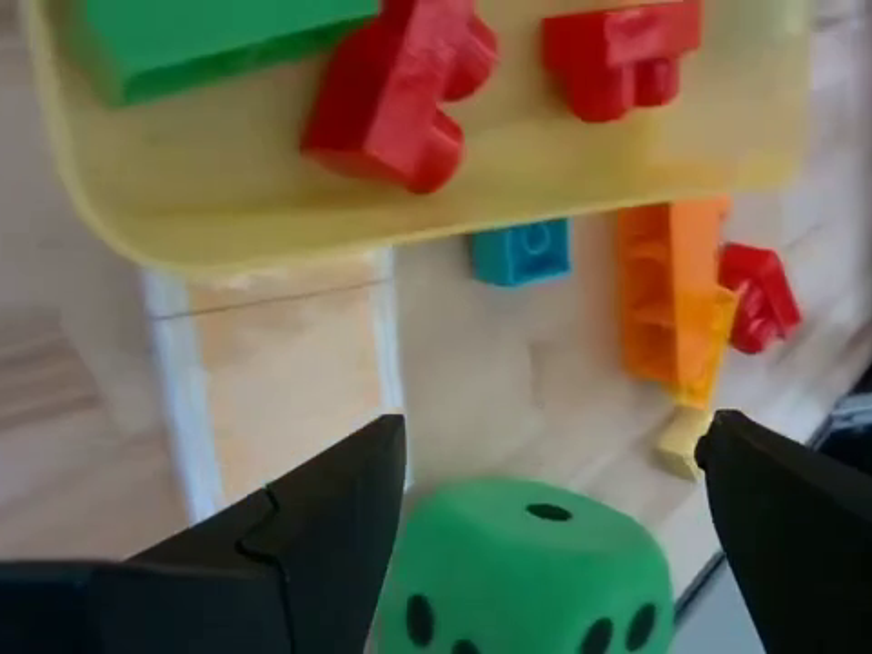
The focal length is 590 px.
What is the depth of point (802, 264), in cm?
42.0
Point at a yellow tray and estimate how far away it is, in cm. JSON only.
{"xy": [200, 193], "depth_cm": 15.8}
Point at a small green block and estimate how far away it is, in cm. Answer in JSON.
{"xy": [157, 46], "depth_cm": 12.1}
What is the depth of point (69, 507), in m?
0.152
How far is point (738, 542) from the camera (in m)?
0.091
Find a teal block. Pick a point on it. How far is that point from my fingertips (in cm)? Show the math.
Where the fingertips would meet: pixel (553, 435), depth ≈ 11.0 cm
Teal block: pixel (520, 255), depth ≈ 21.7 cm
Ahead = object depth − fingertip depth = 21.7 − 11.0 = 10.7 cm
Right of the fingertips ≈ -0.2 cm
Down from the fingertips ≈ -4.8 cm
Distance = √(ahead² + right² + down²) = √(10.7² + (-0.2)² + (-4.8)²) = 11.7 cm
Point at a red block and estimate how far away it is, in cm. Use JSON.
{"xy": [613, 51], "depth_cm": 20.8}
